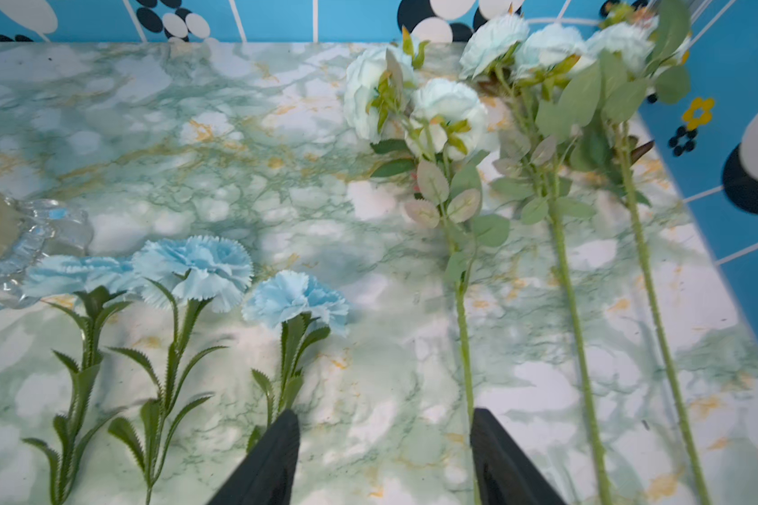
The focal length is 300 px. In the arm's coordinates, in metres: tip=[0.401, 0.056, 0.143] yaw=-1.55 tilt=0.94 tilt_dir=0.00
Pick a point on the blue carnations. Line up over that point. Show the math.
Blue carnations: at (196, 271)
Spot straight below the gripper: (370, 423)
Error right in the picture ≈ -0.121 m
Error up in the picture ≈ 0.084 m
Picture right, in the arm's axes = (cos(yaw), sin(yaw)) = (cos(-1.55), sin(-1.55)) = (0.021, -1.000)
Picture up, in the arm's axes = (-sin(yaw), cos(yaw)) = (1.000, 0.021)
Move = error right × picture right + error up × picture up = -0.121 × (0.021, -1.000) + 0.084 × (1.000, 0.021) = (0.081, 0.123) m
New position = tip + move = (0.401, 0.056) + (0.081, 0.123) = (0.482, 0.179) m
Distance to move = √(0.081² + 0.123²) = 0.147 m
Lined up before moving (within 0.02 m)? 0.147 ≥ 0.02, so no
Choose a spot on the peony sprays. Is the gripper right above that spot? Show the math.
Peony sprays: at (447, 108)
Spot straight below the gripper: (370, 423)
Error right in the picture ≈ 0.061 m
Error up in the picture ≈ 0.233 m
Picture right, in the arm's axes = (cos(yaw), sin(yaw)) = (cos(-1.55), sin(-1.55)) = (0.021, -1.000)
Picture up, in the arm's axes = (-sin(yaw), cos(yaw)) = (1.000, 0.021)
Move = error right × picture right + error up × picture up = 0.061 × (0.021, -1.000) + 0.233 × (1.000, 0.021) = (0.234, -0.056) m
New position = tip + move = (0.401, 0.056) + (0.234, -0.056) = (0.635, 0.000) m
Distance to move = √(0.234² + (-0.056)²) = 0.241 m
Lined up (within 0.02 m)? 0.241 ≥ 0.02, so no
